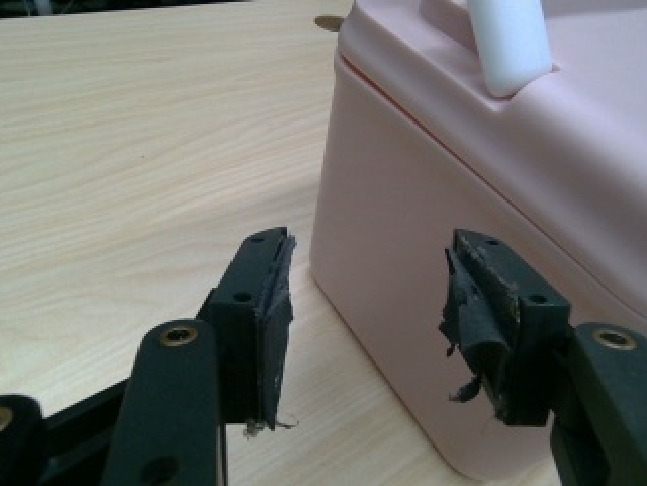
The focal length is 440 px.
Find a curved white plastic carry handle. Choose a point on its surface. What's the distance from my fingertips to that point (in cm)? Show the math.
Where the fingertips would meet: pixel (371, 272), depth: about 11.4 cm
Curved white plastic carry handle: pixel (508, 21), depth: about 10.6 cm
Forward = object depth - fingertip depth = 10.6 - 11.4 = -0.8 cm
Right of the fingertips: about 3.3 cm
Down from the fingertips: about -6.1 cm
Distance = sqrt(forward^2 + right^2 + down^2) = sqrt((-0.8)^2 + 3.3^2 + (-6.1)^2) = 7.0 cm
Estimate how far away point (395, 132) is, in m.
0.147
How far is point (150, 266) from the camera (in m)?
0.239
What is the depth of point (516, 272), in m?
0.083
